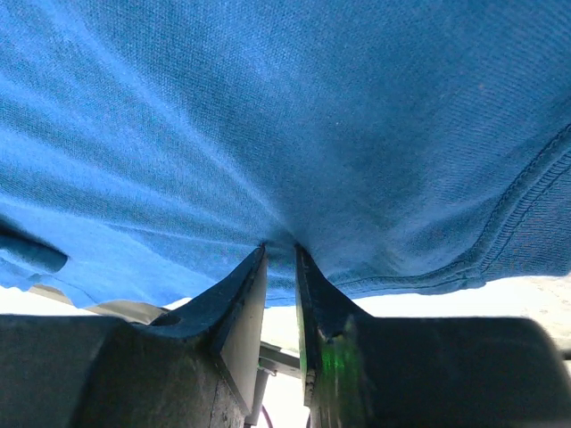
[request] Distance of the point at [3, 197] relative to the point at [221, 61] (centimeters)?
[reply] Around 13.1 cm.
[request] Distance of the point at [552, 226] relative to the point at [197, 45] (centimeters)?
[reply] Around 9.8 cm.
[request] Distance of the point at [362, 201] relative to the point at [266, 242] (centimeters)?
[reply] Around 4.9 cm.
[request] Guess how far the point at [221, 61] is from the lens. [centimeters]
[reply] The depth is 7.5 cm.
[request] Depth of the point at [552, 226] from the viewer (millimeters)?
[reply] Roughly 91 mm from the viewpoint.
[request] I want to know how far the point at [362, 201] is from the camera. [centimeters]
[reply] Maybe 10.6 cm.
